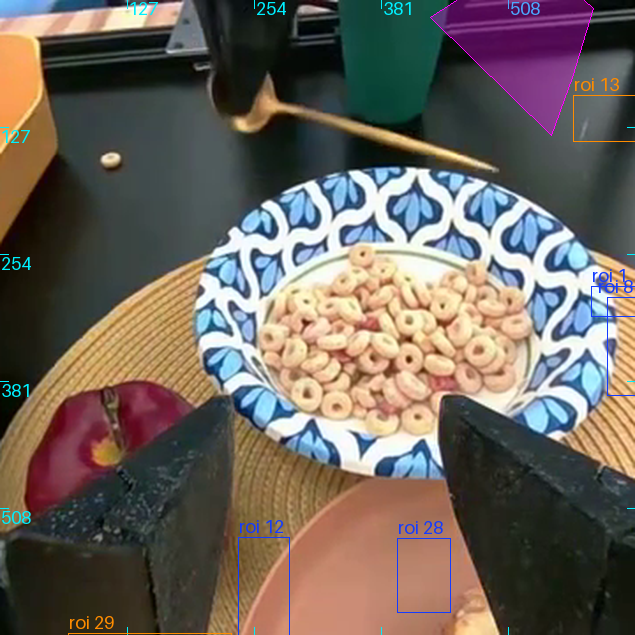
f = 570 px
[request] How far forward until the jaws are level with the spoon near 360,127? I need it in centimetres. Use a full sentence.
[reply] Looking down the gripper's axis, the fingertips are behind the spoon near 360,127 by 34.7 centimeters.
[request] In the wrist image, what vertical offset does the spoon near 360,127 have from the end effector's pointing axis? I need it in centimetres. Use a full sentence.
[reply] In the eye-in-hand camera, the up/down gap between the gripper's aim and the spoon near 360,127 is 4.7 centimeters up.
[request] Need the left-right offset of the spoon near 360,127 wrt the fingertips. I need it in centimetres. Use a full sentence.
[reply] I need to move sideways to line up with the spoon near 360,127, and the move is 4.3 centimeters right.
